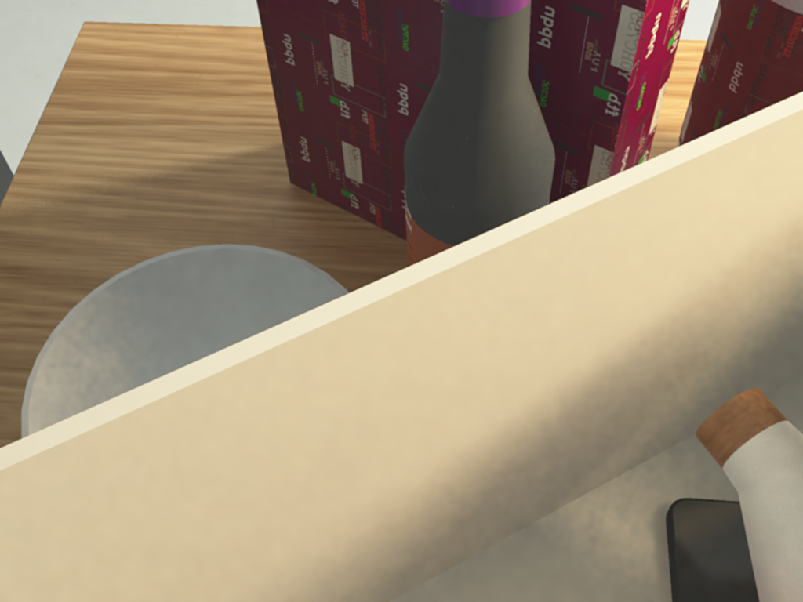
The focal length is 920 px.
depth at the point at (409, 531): 34.7 centimetres
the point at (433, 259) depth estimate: 22.9 centimetres
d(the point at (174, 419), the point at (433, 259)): 7.4 centimetres
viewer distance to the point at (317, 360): 22.9 centimetres
